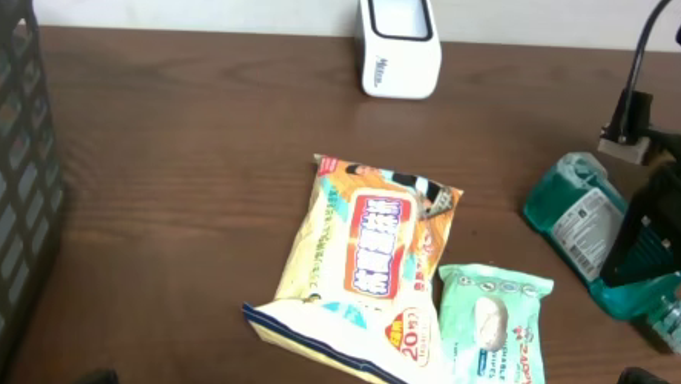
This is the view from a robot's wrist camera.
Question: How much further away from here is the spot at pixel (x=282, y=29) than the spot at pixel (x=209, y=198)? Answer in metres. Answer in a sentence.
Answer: In this image, the spot at pixel (x=282, y=29) is behind the spot at pixel (x=209, y=198) by roughly 0.234 m.

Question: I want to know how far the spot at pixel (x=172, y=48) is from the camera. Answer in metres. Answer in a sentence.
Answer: In camera coordinates, the spot at pixel (x=172, y=48) has a depth of 0.599 m.

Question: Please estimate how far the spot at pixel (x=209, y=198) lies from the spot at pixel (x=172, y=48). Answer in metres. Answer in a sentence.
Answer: distance from the spot at pixel (x=209, y=198) to the spot at pixel (x=172, y=48) is roughly 0.258 m

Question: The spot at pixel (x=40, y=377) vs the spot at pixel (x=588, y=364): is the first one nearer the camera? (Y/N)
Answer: Y.

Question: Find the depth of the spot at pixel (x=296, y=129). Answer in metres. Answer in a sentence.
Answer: The spot at pixel (x=296, y=129) has a depth from the camera of 0.515 m.

